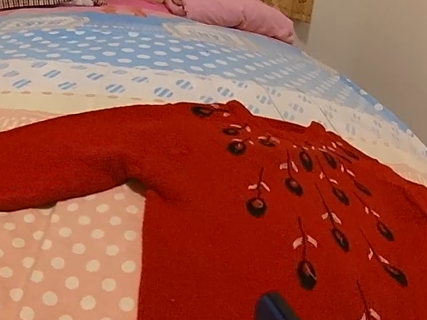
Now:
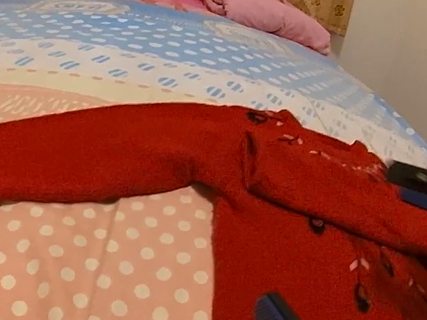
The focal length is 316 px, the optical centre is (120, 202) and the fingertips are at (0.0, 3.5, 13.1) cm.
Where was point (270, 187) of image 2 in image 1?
[206, 176]
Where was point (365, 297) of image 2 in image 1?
[311, 273]
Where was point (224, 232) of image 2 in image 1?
[153, 223]
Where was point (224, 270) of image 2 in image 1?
[151, 258]
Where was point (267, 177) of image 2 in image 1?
[204, 167]
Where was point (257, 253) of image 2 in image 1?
[186, 240]
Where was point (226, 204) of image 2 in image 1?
[157, 197]
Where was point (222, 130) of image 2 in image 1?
[162, 128]
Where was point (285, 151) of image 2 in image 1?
[228, 140]
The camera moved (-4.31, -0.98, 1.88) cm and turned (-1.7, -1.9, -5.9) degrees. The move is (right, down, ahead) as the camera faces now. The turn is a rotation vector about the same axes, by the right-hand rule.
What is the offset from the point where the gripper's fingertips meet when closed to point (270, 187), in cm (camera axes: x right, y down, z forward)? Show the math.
Same point in image 1: (206, 176)
Lens distortion: too large to triangulate
Estimated depth ≈ 24.5 cm
Right of the camera ≈ 12.7 cm
Down from the camera ≈ -1.3 cm
From the fingertips = (right, down, depth) - fingertips = (12.7, -1.3, 24.5) - (0.0, 3.5, 13.1) = (12.7, -4.8, 11.4) cm
If I closed now, would that point be between the fingertips? no
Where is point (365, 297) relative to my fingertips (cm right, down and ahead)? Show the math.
Same point in image 1: (311, 273)
Lens distortion: too large to triangulate
Estimated depth ≈ 17.9 cm
Right of the camera ≈ 18.8 cm
Down from the camera ≈ 7.2 cm
From the fingertips = (right, down, depth) - fingertips = (18.8, 7.2, 17.9) - (0.0, 3.5, 13.1) = (18.8, 3.7, 4.8) cm
If I closed now, would that point be between the fingertips? no
